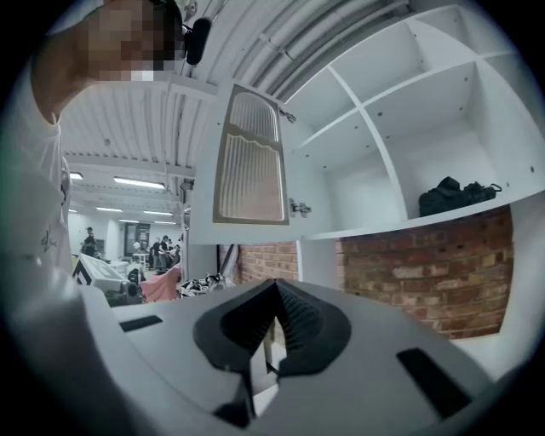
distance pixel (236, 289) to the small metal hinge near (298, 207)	13.9 inches
